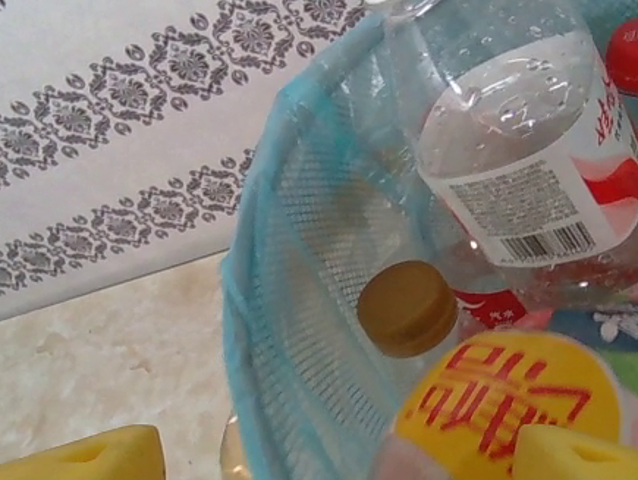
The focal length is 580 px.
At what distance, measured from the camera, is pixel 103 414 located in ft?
1.880

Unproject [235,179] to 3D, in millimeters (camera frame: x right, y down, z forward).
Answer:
(-80, -58, 557)

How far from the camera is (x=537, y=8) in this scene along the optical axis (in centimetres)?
16.1

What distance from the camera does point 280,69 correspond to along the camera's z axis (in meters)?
0.461

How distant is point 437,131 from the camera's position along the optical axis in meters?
0.177

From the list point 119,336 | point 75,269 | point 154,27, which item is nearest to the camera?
point 154,27

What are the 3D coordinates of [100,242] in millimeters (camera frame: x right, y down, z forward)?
(-235, 3, 628)

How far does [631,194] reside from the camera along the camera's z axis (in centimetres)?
17.9

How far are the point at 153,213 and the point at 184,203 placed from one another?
37 millimetres

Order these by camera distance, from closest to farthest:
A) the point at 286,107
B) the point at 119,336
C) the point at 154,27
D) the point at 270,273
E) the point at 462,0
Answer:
the point at 462,0
the point at 270,273
the point at 286,107
the point at 154,27
the point at 119,336

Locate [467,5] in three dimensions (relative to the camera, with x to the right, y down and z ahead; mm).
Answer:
(41, -65, 158)

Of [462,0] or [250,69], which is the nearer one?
[462,0]

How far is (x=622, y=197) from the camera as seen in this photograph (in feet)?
0.581

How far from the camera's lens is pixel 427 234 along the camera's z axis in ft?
0.834

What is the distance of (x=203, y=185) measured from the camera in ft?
1.843

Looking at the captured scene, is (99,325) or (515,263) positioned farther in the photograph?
(99,325)

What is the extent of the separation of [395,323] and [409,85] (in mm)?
97

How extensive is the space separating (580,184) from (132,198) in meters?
0.483

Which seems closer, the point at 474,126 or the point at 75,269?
the point at 474,126

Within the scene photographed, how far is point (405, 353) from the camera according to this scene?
0.230 m

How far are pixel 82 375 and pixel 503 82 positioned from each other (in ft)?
1.894

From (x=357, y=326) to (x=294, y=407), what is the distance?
6.5cm

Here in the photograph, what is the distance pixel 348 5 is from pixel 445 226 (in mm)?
235
